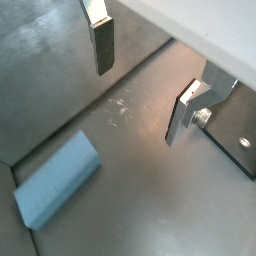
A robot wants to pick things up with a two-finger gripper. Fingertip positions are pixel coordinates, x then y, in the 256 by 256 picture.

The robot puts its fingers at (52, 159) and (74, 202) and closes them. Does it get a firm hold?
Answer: Yes

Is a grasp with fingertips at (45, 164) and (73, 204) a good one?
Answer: Yes

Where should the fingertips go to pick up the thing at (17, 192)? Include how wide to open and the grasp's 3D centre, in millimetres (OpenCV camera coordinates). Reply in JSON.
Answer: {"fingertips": [[46, 157], [72, 214]], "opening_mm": 78, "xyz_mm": [-90, 56, 211]}

